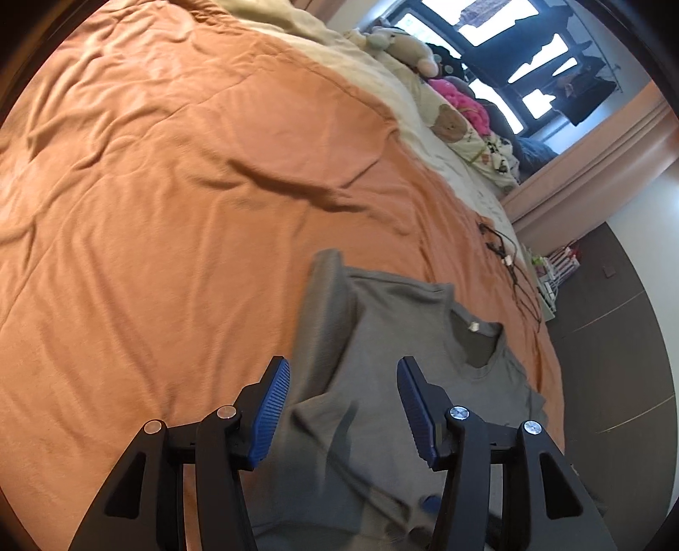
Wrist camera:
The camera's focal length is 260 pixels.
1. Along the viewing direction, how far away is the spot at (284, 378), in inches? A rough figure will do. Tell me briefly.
Looking through the camera, the spot at (284, 378) is about 4 inches away.
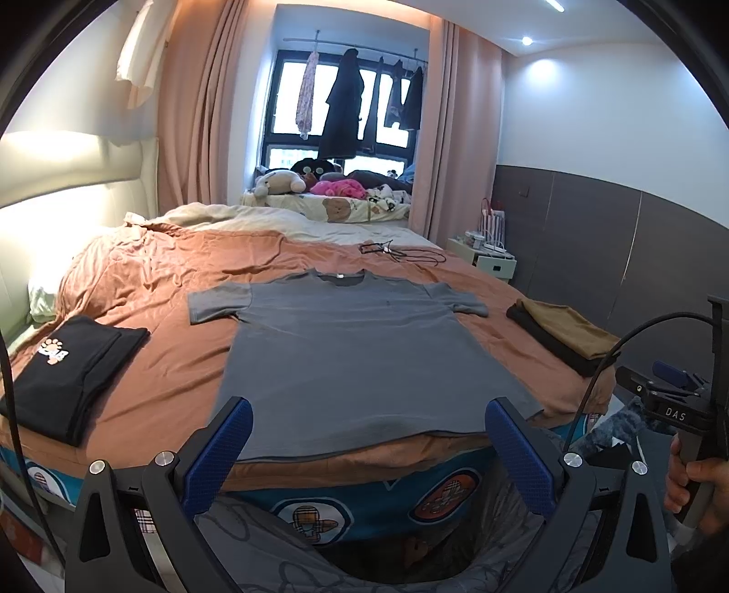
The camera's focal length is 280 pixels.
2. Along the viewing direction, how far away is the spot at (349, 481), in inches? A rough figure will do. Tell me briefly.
Looking through the camera, the spot at (349, 481) is about 13 inches away.
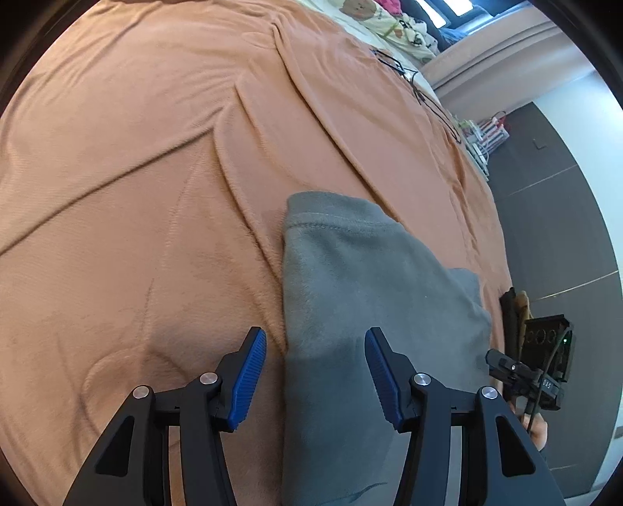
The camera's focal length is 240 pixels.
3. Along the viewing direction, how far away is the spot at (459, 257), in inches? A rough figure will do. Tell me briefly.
Looking through the camera, the spot at (459, 257) is about 12 inches away.
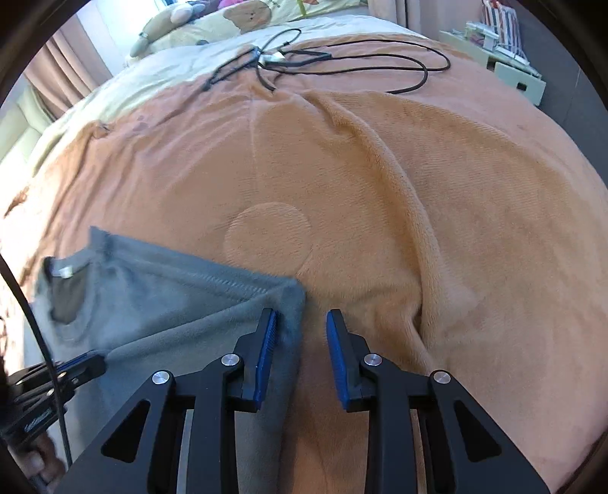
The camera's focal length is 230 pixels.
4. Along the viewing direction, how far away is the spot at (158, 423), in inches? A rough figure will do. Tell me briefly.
Looking through the camera, the spot at (158, 423) is about 2 inches away.
